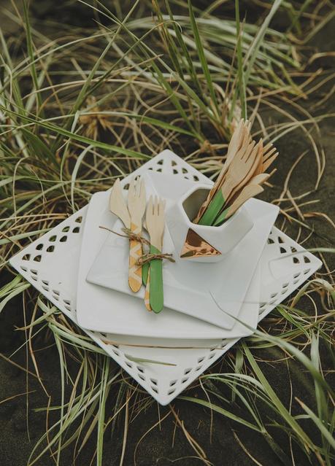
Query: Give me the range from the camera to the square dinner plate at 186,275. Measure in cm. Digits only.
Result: 88.8
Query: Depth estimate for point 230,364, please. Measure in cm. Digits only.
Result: 94.8
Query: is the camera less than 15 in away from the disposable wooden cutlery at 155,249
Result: No.
